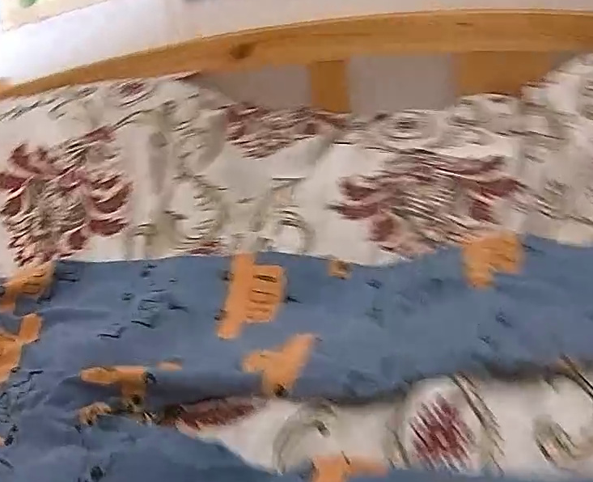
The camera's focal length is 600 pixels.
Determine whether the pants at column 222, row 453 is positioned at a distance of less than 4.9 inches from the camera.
No.
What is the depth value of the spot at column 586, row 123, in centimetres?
53.6
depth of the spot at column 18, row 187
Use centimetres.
57.2
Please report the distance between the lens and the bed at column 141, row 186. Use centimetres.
59.9
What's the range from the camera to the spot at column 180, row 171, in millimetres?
652
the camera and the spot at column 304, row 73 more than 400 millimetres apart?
Yes.
